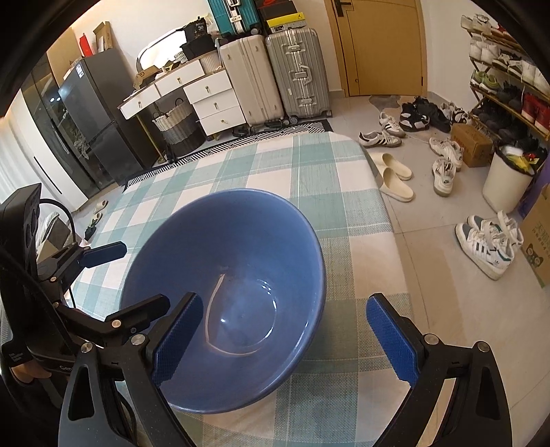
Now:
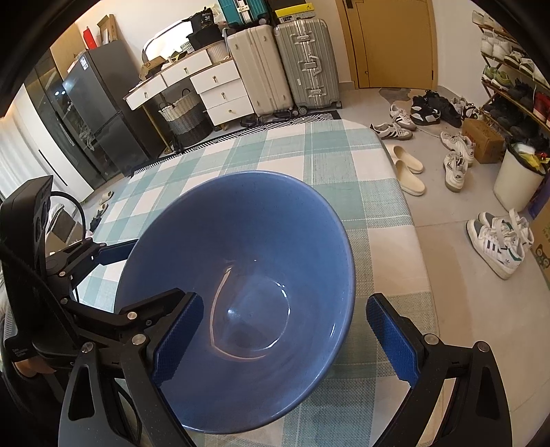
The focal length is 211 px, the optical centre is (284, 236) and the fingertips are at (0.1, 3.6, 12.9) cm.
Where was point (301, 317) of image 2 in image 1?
[286, 317]
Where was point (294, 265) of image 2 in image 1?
[280, 270]
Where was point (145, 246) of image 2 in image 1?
[145, 255]
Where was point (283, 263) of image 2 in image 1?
[270, 270]
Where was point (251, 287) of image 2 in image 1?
[242, 291]
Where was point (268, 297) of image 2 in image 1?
[258, 299]
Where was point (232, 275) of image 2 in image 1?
[226, 280]
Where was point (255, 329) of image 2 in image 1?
[246, 328]
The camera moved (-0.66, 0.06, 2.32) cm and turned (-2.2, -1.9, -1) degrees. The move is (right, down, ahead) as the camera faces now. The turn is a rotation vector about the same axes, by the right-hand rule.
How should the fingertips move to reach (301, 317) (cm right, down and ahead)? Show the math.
Match in image 1: (286, 317)
Lens distortion: small
With the camera's turn undone = (286, 317) rotated by (2.2, 1.9, 1) degrees = (292, 308)
Disparity in x = 292 - 301 = -9 px, too small to triangulate
Depth by eye: about 15.9 cm
Right of the camera: about 1.4 cm
Down from the camera: about 6.5 cm
Offset = (right, down, depth) - fingertips = (1.4, 6.5, 15.9) - (0.1, 3.6, 12.9) = (1.3, 2.9, 3.0) cm
Would the fingertips close on that exact spot? no
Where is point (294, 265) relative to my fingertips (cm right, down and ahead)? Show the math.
Match in image 1: (280, 270)
Lens distortion: small
With the camera's turn undone = (280, 270) rotated by (2.2, 1.9, 1) degrees = (286, 262)
Disparity in x = 286 - 294 = -8 px, too small to triangulate
Depth by eye: about 16.8 cm
Right of the camera = (x - centre x) * depth / focal length = (294 - 284) * 16.8 / 211 = 0.8 cm
Down from the camera = (y - centre y) * depth / focal length = (265 - 236) * 16.8 / 211 = 2.3 cm
Offset = (right, down, depth) - fingertips = (0.8, 2.3, 16.8) - (0.1, 3.6, 12.9) = (0.7, -1.3, 3.9) cm
Would the fingertips close on that exact spot? no
